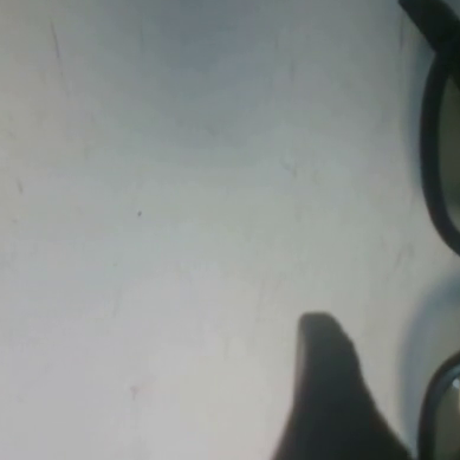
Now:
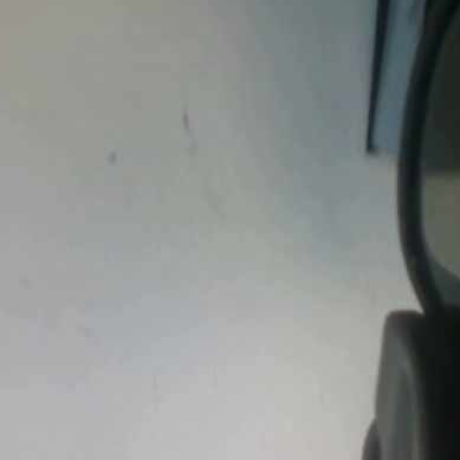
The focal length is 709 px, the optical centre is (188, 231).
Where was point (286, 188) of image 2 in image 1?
out of view
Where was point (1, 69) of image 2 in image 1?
out of view
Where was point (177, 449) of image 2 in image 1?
[81, 162]
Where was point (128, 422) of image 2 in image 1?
[9, 121]
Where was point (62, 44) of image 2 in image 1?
out of view
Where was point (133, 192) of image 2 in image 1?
out of view
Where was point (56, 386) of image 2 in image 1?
out of view
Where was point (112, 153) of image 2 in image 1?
out of view
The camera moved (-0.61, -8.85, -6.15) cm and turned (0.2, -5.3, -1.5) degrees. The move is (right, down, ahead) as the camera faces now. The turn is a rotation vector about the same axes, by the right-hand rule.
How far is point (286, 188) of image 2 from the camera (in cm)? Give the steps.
Match in image 1: out of view, so can't triangulate
Depth by eye ≈ 20.8 cm
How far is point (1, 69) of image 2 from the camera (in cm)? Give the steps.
Match in image 1: out of view, so can't triangulate
Depth by eye ≈ 20.0 cm
